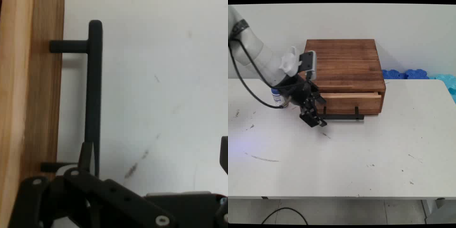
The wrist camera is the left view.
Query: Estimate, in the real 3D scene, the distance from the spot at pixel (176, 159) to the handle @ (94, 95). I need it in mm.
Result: about 120 millimeters
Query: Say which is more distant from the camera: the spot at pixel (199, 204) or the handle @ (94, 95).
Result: the handle @ (94, 95)
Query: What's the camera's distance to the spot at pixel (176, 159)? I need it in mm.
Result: about 322 millimeters
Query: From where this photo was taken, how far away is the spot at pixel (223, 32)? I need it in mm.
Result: about 349 millimeters
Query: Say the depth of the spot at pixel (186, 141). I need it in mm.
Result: about 325 millimeters
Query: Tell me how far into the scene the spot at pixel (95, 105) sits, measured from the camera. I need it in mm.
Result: about 276 millimeters
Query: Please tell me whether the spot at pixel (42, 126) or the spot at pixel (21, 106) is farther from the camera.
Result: the spot at pixel (42, 126)
